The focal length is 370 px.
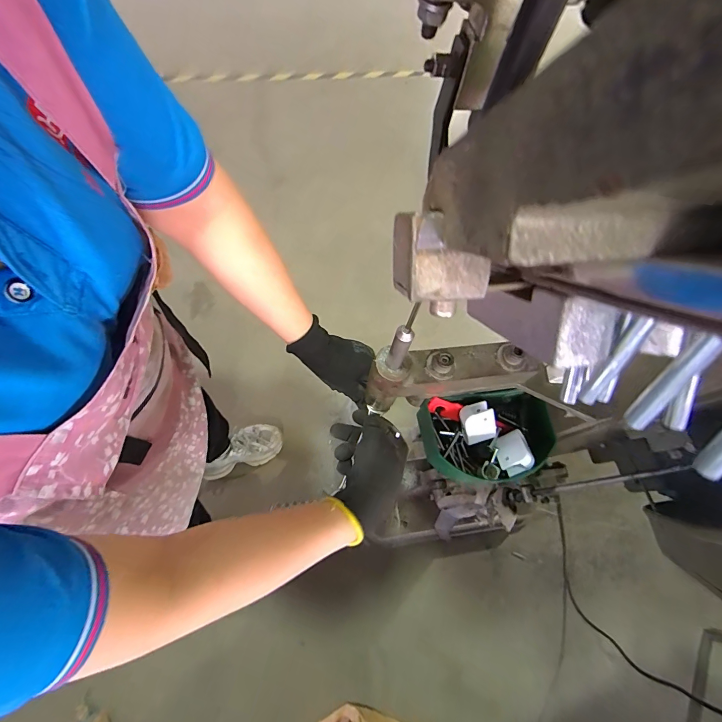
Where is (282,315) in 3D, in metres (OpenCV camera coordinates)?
(-0.089, -0.051, 0.414)

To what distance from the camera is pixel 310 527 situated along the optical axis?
1.047ft

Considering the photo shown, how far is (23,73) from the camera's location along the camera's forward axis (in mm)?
170

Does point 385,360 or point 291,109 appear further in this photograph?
point 291,109

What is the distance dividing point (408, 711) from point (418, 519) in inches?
19.93

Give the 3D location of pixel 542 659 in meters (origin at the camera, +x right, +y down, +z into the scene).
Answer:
(0.522, 0.856, 1.058)

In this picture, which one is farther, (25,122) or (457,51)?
(25,122)

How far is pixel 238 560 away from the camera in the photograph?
11.02 inches

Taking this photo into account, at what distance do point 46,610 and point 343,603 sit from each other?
1.145m

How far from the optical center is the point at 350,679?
3.389 feet

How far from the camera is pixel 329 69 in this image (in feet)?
7.019

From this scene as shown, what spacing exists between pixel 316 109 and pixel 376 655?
2.402m

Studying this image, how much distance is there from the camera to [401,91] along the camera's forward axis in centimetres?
205.9

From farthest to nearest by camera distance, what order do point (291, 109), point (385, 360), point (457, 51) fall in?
1. point (291, 109)
2. point (385, 360)
3. point (457, 51)

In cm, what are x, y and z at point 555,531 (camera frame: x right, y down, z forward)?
(63.7, 55.8, 120.8)

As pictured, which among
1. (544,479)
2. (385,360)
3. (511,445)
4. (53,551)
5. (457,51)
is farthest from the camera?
(544,479)

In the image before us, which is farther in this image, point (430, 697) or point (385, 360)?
point (430, 697)

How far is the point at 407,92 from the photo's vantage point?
206.5 cm

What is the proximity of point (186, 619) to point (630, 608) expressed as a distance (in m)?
1.405

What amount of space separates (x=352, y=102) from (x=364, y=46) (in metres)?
0.485

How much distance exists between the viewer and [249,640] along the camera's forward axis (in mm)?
1088

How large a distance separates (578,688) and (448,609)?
41.4cm

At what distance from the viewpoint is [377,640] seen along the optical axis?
109.5 cm
